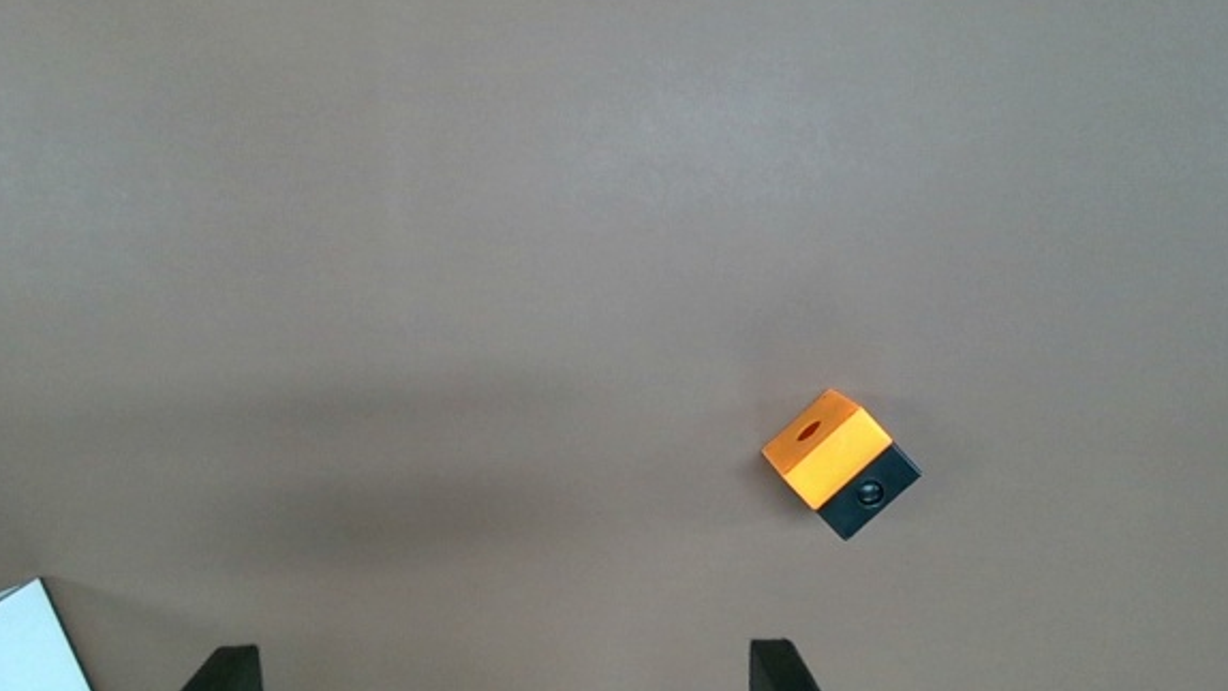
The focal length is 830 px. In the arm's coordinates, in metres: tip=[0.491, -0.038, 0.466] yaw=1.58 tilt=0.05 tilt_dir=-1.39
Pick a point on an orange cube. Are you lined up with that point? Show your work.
Orange cube: pixel (839, 461)
Where the gripper would land: (573, 354)
Offset right in the image ≈ 0.178 m
Offset up in the image ≈ -0.065 m
Image right, in the arm's axes = (cos(yaw), sin(yaw)) = (cos(1.58), sin(1.58)) = (-0.009, 1.000)
Image up, in the arm's axes = (-sin(yaw), cos(yaw)) = (-1.000, -0.009)
Move = offset right · image right + offset up · image up = 0.178 · (-0.009, 1.000) + (-0.065) · (-1.000, -0.009) = (0.063, 0.179) m
Target = tip + move = (0.491, -0.038) + (0.063, 0.179) = (0.554, 0.141) m
Length of the move = √(0.063² + 0.179²) = 0.190 m
Lined up (within 0.02 m)? 0.190 ≥ 0.02, so no
